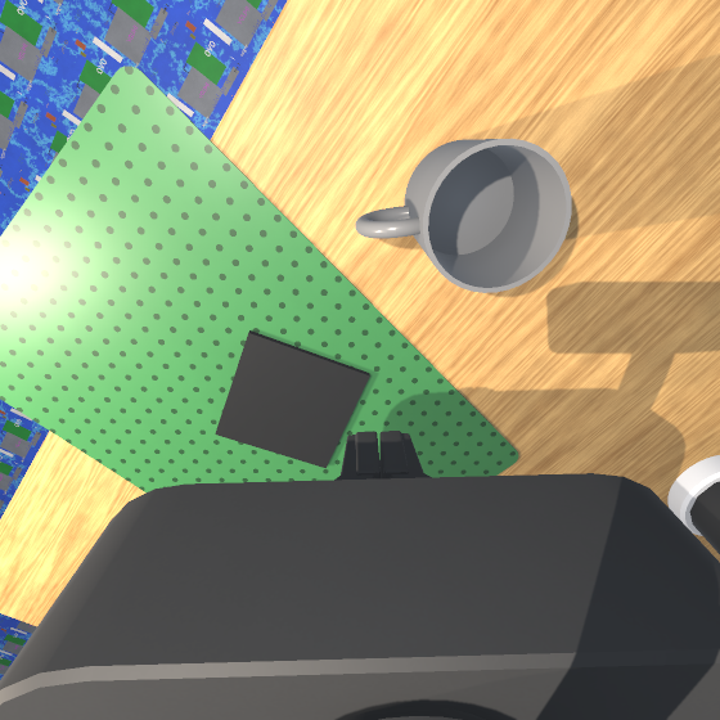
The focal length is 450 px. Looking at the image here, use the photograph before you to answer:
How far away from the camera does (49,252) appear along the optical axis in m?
0.330

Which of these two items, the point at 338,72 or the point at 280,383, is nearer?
the point at 338,72

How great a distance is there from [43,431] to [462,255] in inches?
63.28

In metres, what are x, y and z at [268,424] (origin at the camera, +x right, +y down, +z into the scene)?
(-0.081, 0.057, 0.394)

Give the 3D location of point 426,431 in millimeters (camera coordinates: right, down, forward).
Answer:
(61, 65, 408)

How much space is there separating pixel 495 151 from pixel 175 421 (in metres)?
0.334

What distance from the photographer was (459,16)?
0.275 meters

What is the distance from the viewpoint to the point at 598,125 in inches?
11.94

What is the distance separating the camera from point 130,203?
1.038 feet

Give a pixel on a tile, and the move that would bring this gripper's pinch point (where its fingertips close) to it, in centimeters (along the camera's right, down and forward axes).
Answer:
(289, 400), offset (-6.7, 0.1, 22.1)

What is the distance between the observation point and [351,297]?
1.151 ft

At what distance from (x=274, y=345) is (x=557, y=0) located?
0.295 meters

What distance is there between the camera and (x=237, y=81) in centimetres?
104.4

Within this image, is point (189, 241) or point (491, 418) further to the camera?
point (491, 418)

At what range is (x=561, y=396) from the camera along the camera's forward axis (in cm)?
39.8

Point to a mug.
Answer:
(482, 212)

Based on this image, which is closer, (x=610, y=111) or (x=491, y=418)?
(x=610, y=111)

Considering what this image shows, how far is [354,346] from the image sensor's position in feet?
1.211

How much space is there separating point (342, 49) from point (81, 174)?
0.639ft
